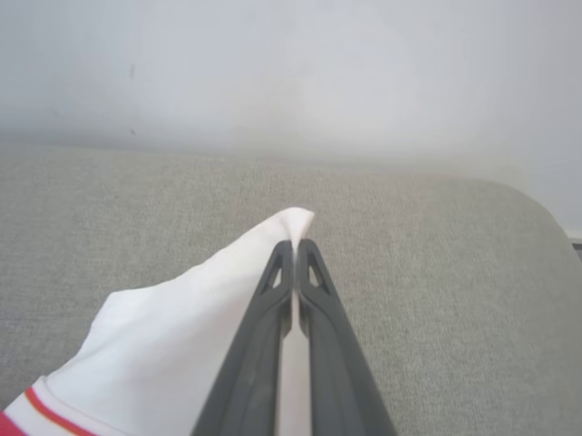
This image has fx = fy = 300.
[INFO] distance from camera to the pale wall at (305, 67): 13.4 inches
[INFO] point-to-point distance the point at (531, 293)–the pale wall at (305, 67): 12.5 inches
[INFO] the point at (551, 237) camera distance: 11.5 inches
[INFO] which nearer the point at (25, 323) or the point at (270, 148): The point at (25, 323)
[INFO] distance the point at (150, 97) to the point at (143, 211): 7.8 inches
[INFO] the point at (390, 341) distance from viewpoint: 7.7 inches
